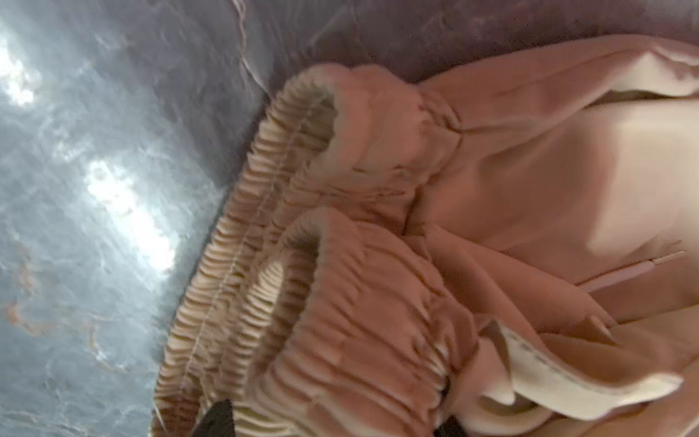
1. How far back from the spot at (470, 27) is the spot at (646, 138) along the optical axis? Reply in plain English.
By about 0.028 meters.
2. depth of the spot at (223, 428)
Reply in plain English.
Estimated at 0.085 meters.
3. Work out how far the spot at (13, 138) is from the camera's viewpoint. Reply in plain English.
Roughly 0.085 meters.
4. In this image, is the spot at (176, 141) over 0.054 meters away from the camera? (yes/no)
yes
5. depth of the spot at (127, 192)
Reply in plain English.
About 0.102 meters from the camera.
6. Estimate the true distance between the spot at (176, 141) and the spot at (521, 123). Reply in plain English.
0.096 meters or so.
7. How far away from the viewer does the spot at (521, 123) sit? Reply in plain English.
The camera is 0.110 meters from the spot at (521, 123).
